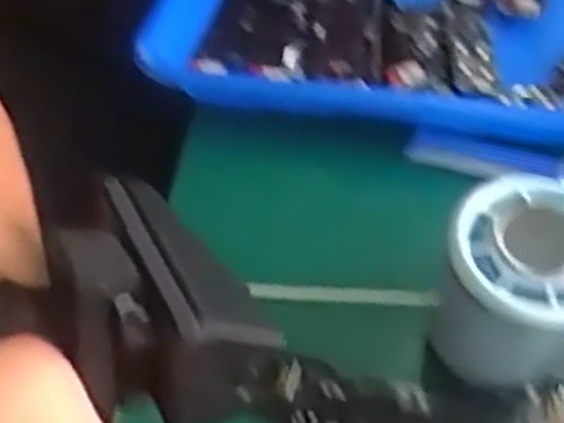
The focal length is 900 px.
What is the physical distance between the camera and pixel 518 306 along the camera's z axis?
26.6cm

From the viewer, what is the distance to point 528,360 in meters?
0.29

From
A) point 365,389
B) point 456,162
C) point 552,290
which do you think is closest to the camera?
point 552,290

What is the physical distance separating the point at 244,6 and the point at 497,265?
0.24 meters

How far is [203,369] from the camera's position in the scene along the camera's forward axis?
0.21 m

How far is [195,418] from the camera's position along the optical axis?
216 millimetres

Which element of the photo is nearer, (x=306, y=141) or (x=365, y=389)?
(x=365, y=389)

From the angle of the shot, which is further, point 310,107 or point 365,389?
point 310,107

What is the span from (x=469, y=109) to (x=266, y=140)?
0.09 m

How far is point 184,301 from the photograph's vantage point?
8.10 inches

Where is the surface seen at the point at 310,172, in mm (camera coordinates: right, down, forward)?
(13, -17, 397)

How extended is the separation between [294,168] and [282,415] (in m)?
0.13

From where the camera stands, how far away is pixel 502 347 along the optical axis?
29.3 centimetres

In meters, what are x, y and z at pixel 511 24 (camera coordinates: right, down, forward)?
(0.121, -0.099, 0.468)

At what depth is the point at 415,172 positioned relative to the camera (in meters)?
0.39

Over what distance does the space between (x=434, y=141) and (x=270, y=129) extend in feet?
0.25

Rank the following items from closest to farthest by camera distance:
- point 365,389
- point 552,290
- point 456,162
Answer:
1. point 552,290
2. point 365,389
3. point 456,162

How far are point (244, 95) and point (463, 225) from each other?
0.15 m

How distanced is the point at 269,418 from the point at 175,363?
0.359 feet

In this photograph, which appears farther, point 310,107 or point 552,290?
point 310,107

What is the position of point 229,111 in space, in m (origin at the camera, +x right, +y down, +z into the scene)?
(-0.023, -0.045, 0.418)

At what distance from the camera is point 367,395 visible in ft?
0.99

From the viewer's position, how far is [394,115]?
39.9cm
